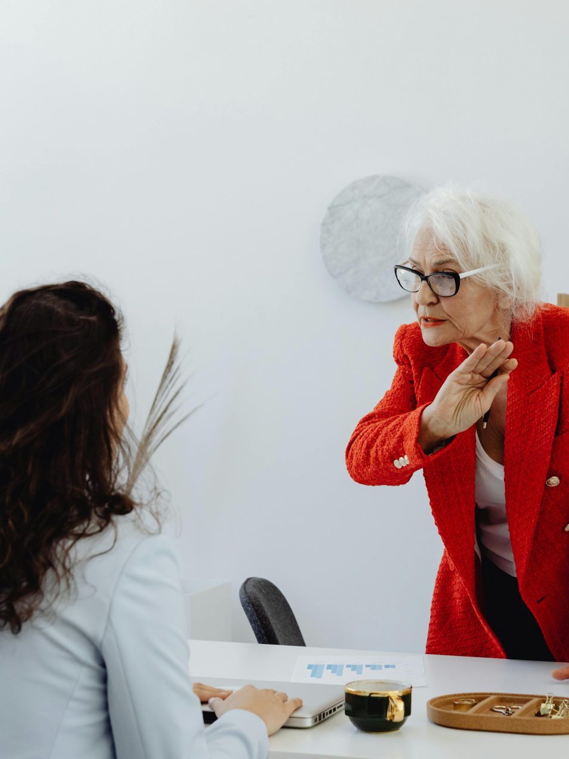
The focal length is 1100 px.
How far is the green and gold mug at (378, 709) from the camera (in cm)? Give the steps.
Opposite edges: (344, 705), (411, 705)
Physical size ≈ 9.0 cm
Size in pixels = 411 − 344 = 67 px
Depth = focal length × physical size ÷ size in pixels = 1100 × 9.0 ÷ 67 = 147.8 cm
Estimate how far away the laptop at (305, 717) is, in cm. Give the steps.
Opposite edges: (193, 681), (343, 689)
Physical size ≈ 22.2 cm
Size in pixels = √((343 − 193)² + (689 − 681)²) = 150 px
Depth = focal length × physical size ÷ size in pixels = 1100 × 22.2 ÷ 150 = 162.8 cm
